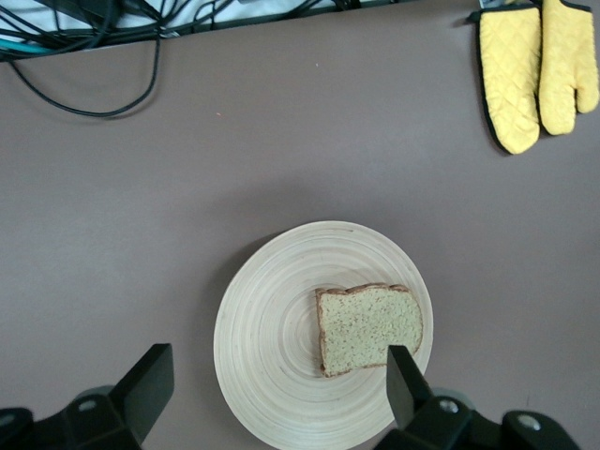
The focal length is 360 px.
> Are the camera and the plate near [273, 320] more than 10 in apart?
yes
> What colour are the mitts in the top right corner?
They are yellow with dark trim.
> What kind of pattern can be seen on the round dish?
It has concentric rings running around it.
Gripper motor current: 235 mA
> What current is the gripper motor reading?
The gripper motor current reads 235 mA.
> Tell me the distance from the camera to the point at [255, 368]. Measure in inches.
Estimated at 18.0 in.
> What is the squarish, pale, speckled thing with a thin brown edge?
A slice of bread
